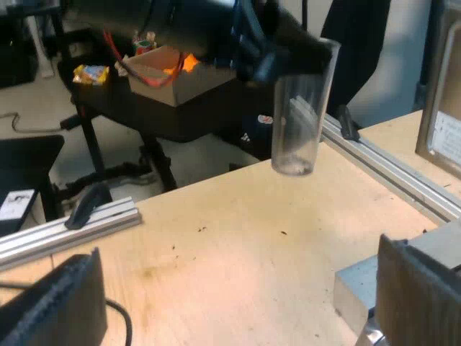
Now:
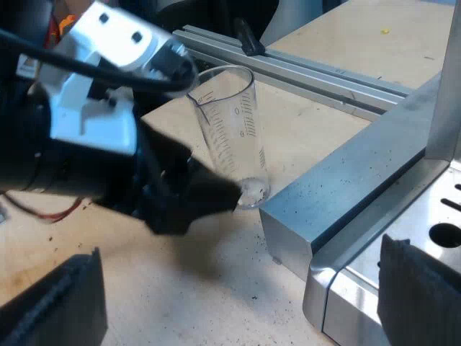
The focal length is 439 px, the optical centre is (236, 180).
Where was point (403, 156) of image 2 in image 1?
[449, 263]
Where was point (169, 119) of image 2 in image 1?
[270, 174]
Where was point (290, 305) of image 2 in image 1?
out of view
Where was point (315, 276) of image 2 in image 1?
[367, 334]
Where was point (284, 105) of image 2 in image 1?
[365, 187]
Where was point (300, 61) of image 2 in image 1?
[386, 155]
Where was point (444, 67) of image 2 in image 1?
out of view
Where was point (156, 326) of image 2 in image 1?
[244, 334]
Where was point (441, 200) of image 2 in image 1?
out of view
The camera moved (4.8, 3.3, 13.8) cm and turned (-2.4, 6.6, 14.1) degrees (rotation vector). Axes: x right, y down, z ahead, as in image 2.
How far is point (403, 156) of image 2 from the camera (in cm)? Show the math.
Same point in image 1: (449, 263)
Lens distortion: small
Corrected for the turn = (449, 263) rotated by (2.4, -6.6, -14.1) degrees = (400, 195)
Disparity in y = 195 - 156 = 39 px
Pixels from centre = 195 - 180 = 15 px
Depth = (focal length × move down - pixels from centre × move ahead) / disparity = (439 × 3.3 - 15 × 13.8) / 39 = (1448.7 - 207) / 39 = 1241.7 / 39 = 31.8 cm
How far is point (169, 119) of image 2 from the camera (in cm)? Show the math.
Same point in image 1: (270, 174)
Lens distortion: small
Corrected for the turn = (270, 174) rotated by (2.4, -6.6, -14.1) degrees = (215, 154)
Disparity in x = 215 - 169 = 46 px
Pixels from centre = 215 - 236 = -21 px
Depth = (focal length × move right - pixels from centre × move ahead) / disparity = (439 × 4.8 - (-21) × 13.8) / 46 = (2107.2 - (-289.8)) / 46 = 2397 / 46 = 52.1 cm
